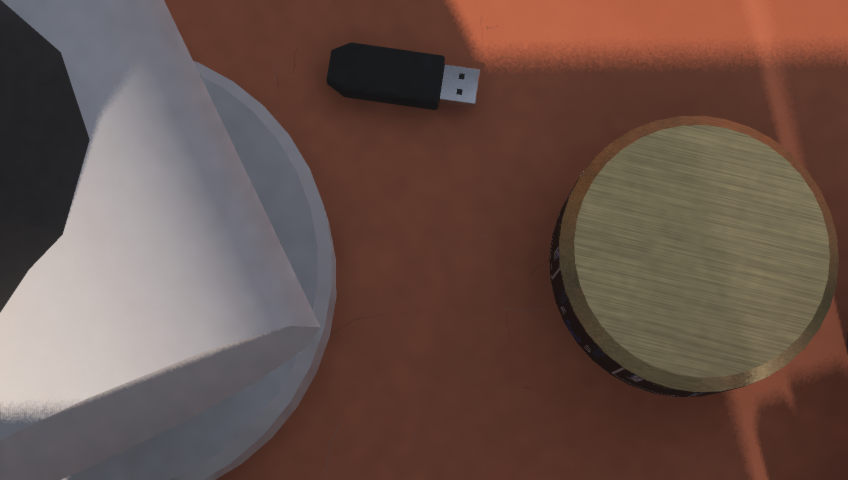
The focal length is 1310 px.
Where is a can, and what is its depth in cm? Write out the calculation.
Location: (694, 257)
Endpoints: (553, 288), (832, 222)
Apparent size = sqrt((832 - 553)**2 + (288 - 222)**2) = 287 px
Real size ~ 8.7 cm
Depth = focal length * real size / apparent size = 1310 * 8.7 / 287 = 39.7 cm
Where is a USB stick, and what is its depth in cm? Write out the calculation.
Location: (400, 77)
Endpoints: (329, 67), (477, 88)
Apparent size = sqrt((477 - 329)**2 + (88 - 67)**2) = 149 px
Real size ~ 4.9 cm
Depth = focal length * real size / apparent size = 1310 * 4.9 / 149 = 43.1 cm
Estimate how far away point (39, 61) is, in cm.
23.8
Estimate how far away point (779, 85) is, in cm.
43.8
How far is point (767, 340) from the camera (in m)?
0.388
